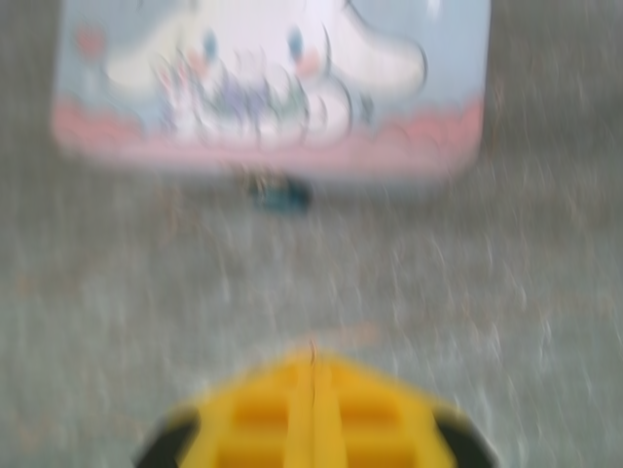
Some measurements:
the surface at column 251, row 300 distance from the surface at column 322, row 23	15 cm
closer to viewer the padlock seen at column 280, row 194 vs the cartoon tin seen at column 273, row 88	The cartoon tin
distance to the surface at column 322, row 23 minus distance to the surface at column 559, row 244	-5 cm
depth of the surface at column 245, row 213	22 cm
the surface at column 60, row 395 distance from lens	24 cm
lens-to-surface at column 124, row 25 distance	16 cm
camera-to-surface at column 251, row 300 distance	22 cm
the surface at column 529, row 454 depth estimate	18 cm
